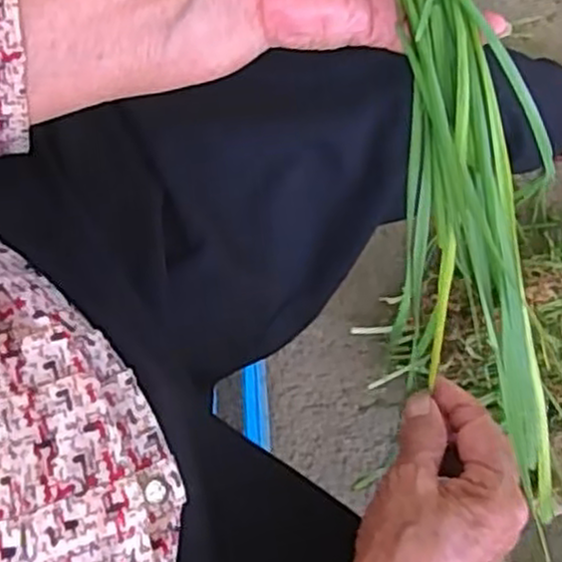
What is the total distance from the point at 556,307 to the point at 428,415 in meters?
0.35

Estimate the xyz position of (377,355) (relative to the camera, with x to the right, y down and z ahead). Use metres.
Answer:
(0.104, 0.078, 0.802)

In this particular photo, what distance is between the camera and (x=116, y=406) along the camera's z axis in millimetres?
336

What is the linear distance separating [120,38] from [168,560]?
217 mm

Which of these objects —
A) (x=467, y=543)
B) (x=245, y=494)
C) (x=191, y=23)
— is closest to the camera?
(x=191, y=23)

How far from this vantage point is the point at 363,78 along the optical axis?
42.4 cm

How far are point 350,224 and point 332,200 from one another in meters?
0.02

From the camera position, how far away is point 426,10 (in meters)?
0.31

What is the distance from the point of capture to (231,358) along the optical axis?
0.45m

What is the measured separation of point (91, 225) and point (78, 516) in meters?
0.15

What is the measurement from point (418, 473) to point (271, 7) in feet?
0.74

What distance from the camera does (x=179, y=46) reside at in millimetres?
305

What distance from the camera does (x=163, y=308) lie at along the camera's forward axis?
401mm

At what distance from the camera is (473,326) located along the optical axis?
2.363 ft

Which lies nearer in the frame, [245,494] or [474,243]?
[474,243]

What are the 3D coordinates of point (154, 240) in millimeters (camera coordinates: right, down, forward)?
(-66, -22, 398)

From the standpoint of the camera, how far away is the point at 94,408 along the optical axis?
0.31 m

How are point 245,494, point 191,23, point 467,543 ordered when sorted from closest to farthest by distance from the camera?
point 191,23 → point 467,543 → point 245,494

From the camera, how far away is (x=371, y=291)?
2.671ft

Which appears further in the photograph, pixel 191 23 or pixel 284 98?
pixel 284 98

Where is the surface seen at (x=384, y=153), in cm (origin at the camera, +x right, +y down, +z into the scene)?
(6.5, -8.0, 45.3)

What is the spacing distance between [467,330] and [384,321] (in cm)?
10.9

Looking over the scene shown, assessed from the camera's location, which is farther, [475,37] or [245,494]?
[245,494]
